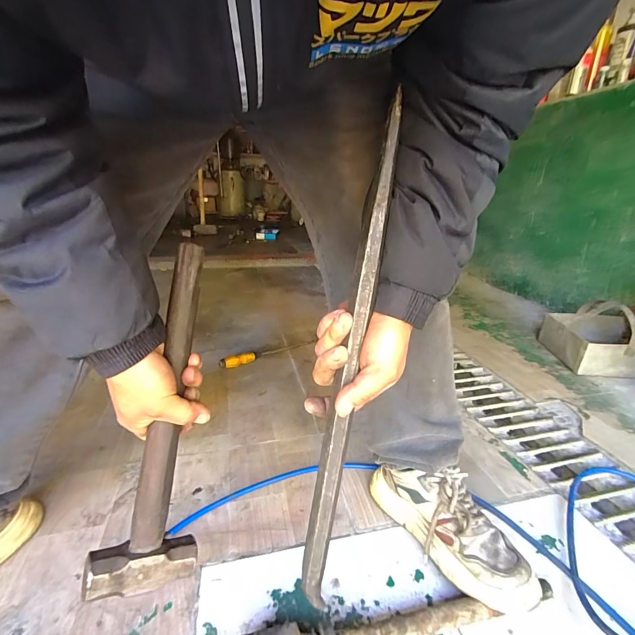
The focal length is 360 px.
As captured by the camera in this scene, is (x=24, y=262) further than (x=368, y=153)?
No

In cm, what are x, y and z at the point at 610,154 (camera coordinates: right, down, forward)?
(121.4, -67.6, 147.8)

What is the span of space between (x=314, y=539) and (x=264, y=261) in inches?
89.60

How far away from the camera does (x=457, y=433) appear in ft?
1.844

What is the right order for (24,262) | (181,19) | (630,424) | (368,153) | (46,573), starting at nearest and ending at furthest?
(181,19), (24,262), (368,153), (46,573), (630,424)

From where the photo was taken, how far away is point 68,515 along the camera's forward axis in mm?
634

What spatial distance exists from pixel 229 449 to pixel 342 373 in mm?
547

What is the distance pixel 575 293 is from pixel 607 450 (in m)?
1.021

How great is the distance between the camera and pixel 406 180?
0.339 m

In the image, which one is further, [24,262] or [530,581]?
[530,581]

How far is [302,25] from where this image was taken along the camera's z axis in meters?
0.205

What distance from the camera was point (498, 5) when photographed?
219 mm

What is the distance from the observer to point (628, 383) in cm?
112.2

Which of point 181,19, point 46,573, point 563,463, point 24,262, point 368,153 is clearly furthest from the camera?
point 563,463

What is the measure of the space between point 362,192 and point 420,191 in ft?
0.309

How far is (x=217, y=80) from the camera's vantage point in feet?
0.729

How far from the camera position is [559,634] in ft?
1.527

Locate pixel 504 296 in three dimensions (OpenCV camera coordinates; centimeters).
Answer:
(105.7, -11.8, 201.2)

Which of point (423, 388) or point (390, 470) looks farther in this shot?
point (390, 470)

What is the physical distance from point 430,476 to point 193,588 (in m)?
0.384

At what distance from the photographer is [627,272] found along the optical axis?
143.1cm

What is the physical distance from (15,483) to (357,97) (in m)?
0.687

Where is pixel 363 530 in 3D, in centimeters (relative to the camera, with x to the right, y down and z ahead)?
(7.7, 36.0, 60.3)
